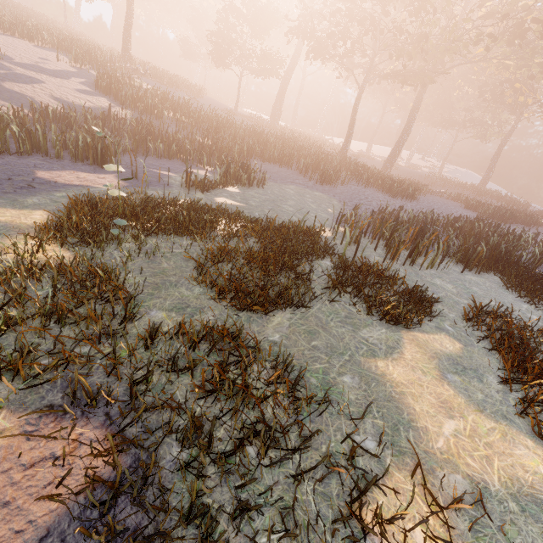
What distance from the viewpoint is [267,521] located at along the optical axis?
2387mm

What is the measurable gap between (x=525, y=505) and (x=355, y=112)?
112ft

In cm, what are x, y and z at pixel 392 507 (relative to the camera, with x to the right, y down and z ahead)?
(119, 232, 266)

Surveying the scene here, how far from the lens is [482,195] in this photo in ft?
132

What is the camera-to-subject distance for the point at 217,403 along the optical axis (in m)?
3.27

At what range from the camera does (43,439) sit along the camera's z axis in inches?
104

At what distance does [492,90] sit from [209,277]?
55.3 m

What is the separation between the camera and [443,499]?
2.82m

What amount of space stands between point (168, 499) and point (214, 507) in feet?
1.38

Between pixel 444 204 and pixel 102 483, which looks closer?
pixel 102 483

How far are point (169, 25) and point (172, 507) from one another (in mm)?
102280

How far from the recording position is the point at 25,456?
2488 millimetres

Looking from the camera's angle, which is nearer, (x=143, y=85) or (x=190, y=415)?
(x=190, y=415)

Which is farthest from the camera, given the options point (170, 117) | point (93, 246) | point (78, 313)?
point (170, 117)

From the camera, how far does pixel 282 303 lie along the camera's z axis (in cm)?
532

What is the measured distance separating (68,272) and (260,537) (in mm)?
4364

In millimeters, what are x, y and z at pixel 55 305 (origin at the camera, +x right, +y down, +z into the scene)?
(-3077, 490, 3869)

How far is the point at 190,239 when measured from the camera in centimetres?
702

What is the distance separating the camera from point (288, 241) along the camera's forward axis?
23.5 ft

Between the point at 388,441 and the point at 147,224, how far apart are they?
259 inches

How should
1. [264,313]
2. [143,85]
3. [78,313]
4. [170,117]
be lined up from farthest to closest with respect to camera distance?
[143,85]
[170,117]
[264,313]
[78,313]

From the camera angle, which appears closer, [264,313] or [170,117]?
[264,313]

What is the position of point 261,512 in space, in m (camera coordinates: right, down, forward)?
(-0.08, 2.06, 2.33)
